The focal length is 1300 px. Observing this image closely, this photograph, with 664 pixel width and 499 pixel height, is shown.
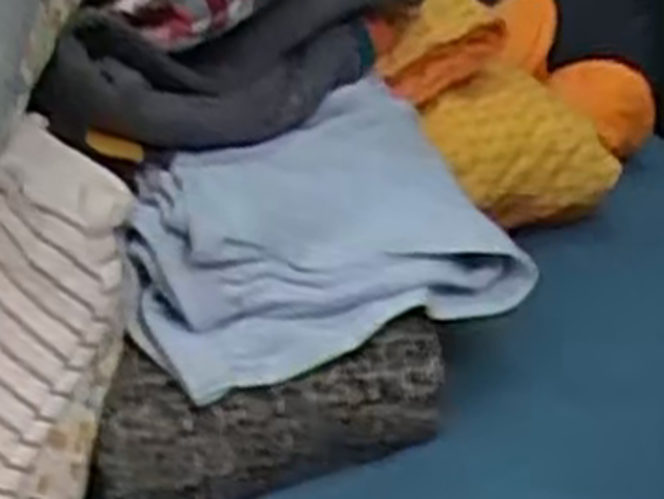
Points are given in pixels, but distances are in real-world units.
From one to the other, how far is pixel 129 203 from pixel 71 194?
0.080 ft

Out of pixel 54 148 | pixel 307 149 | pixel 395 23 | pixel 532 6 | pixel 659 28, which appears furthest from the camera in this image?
pixel 659 28

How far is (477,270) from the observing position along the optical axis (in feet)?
1.922

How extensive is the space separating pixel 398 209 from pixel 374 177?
0.088ft

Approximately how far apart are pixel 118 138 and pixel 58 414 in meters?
0.131

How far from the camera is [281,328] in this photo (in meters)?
0.548

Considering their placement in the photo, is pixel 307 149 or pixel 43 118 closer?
pixel 43 118

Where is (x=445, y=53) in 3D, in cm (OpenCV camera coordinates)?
(6.3, -10.8, 71.9)

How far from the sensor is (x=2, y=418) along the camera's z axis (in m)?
0.488

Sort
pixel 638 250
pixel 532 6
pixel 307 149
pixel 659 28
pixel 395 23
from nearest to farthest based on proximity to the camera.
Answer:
1. pixel 307 149
2. pixel 395 23
3. pixel 638 250
4. pixel 532 6
5. pixel 659 28

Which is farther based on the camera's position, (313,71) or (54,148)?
(313,71)

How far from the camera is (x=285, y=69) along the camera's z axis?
0.644 metres

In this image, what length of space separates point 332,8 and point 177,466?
259 millimetres

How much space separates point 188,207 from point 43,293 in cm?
7.7

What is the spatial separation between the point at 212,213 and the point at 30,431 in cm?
11.9

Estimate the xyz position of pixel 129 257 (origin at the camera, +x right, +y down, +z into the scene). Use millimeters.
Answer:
(-86, 4, 549)

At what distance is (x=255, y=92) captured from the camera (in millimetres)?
631

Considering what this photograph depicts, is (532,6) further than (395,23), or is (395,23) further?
(532,6)

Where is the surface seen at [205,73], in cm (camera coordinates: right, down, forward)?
(-5.9, -8.2, 60.7)

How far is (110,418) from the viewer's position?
541 millimetres

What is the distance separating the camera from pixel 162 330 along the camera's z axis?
0.552 metres

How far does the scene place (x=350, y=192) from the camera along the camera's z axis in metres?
0.594

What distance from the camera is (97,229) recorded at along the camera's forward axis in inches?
20.32
